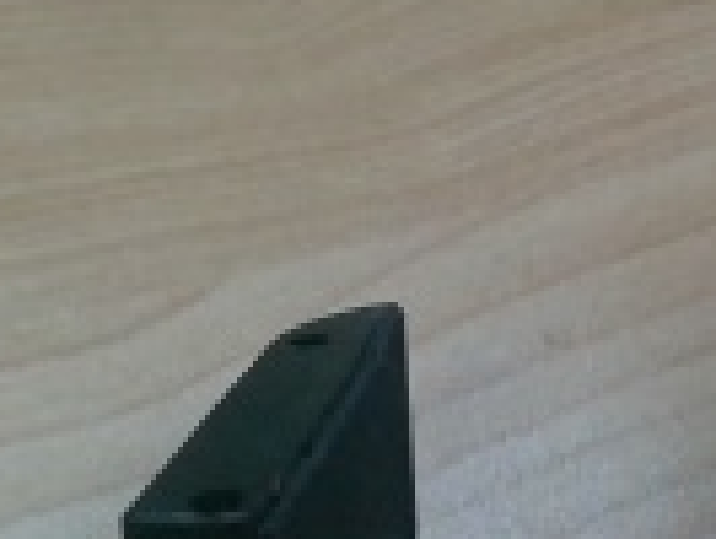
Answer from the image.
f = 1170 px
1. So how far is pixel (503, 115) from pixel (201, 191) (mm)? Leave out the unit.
40
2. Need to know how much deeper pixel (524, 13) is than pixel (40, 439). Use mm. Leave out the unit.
29
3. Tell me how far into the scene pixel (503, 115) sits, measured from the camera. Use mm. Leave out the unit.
158
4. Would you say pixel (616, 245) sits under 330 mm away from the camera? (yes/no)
Yes.
